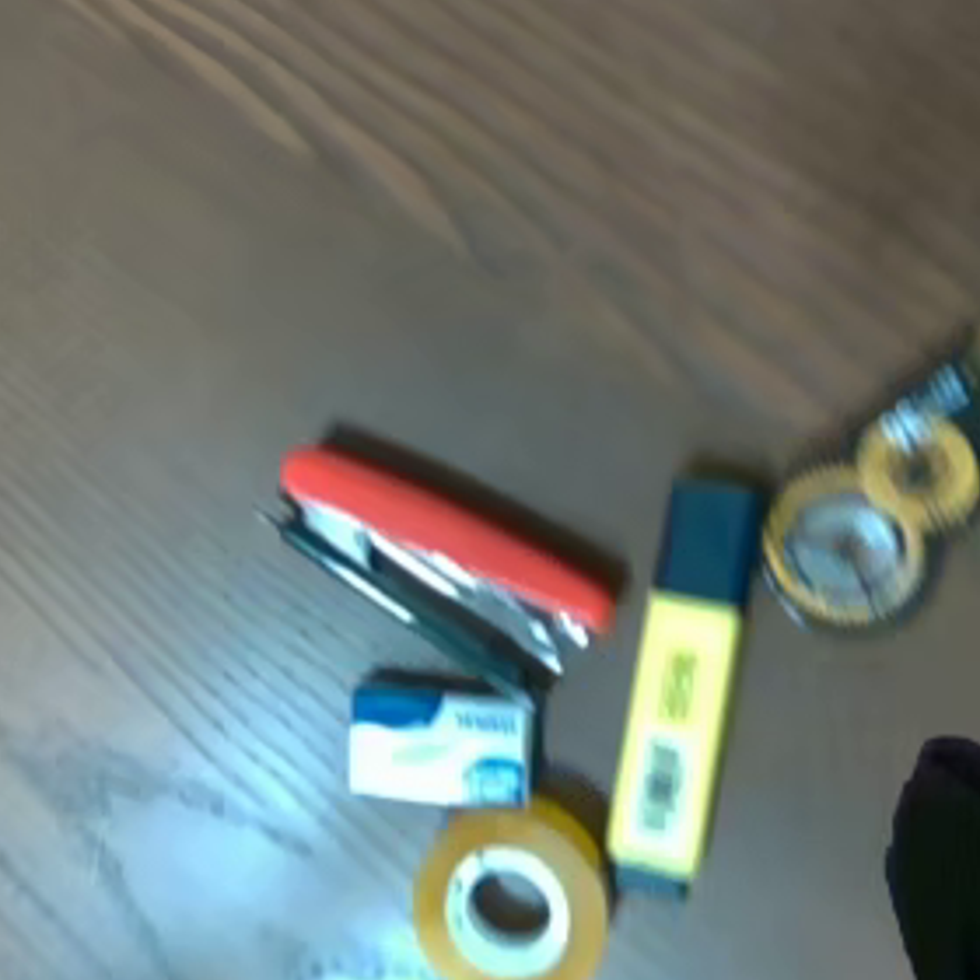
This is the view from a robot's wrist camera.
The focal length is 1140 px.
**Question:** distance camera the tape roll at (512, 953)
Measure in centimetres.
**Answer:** 31.9

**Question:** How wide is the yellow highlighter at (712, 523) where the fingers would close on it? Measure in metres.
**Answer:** 0.026

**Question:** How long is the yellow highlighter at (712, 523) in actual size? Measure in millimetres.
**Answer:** 115

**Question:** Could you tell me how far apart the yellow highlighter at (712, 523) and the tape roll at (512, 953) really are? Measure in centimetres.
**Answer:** 13.4

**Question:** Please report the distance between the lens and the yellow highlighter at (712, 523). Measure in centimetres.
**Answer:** 31.2

